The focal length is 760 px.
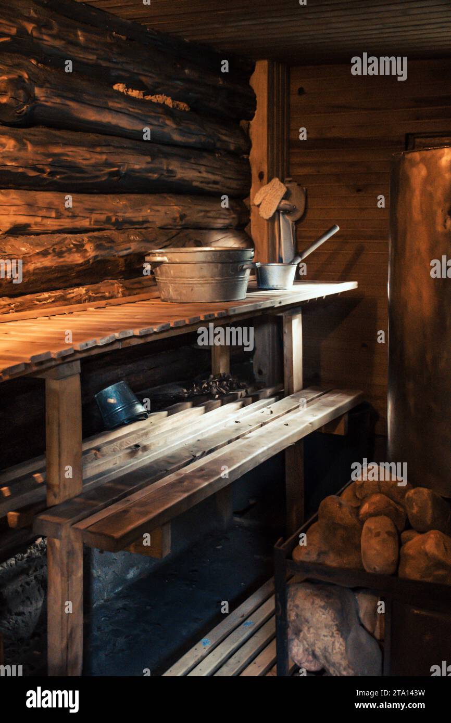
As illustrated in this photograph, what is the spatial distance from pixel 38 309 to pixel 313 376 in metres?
3.10

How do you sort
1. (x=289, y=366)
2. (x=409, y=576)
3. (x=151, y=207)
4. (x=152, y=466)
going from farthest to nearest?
1. (x=289, y=366)
2. (x=151, y=207)
3. (x=152, y=466)
4. (x=409, y=576)

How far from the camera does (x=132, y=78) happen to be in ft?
15.0

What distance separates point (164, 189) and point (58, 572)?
2.69 meters

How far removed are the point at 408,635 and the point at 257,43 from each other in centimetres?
402

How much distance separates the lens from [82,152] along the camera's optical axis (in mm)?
4207

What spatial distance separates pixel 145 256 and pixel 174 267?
1.96 feet

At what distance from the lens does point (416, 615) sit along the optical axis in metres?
3.15

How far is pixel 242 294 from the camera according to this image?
4523 millimetres

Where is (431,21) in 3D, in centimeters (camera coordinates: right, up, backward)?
(126, 208, -464)

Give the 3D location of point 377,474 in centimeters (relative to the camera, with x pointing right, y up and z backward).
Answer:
(75, -56, -374)

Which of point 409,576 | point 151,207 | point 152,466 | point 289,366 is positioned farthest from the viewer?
point 289,366

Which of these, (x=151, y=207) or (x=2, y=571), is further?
(x=151, y=207)

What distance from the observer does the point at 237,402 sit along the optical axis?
541 centimetres

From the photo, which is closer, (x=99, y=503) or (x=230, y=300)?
(x=99, y=503)

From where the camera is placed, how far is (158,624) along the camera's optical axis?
4602 mm

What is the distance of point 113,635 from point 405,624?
197cm

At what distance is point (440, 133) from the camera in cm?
573

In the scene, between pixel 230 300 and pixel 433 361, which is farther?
pixel 230 300

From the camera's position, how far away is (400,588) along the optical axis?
10.4 ft

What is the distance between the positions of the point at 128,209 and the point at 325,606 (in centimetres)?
261

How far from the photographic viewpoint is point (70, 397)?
3379 mm

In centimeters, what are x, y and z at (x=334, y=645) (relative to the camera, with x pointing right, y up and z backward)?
(49, -128, -342)
